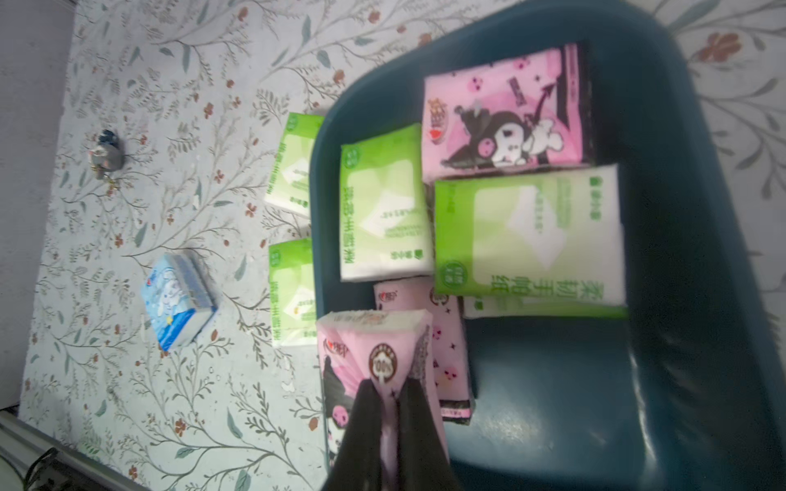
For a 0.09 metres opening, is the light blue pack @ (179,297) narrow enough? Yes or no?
Yes.
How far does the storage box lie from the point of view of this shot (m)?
0.144 metres.
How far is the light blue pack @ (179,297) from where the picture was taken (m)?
0.255 metres.
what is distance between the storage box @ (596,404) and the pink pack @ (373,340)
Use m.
0.130 metres.
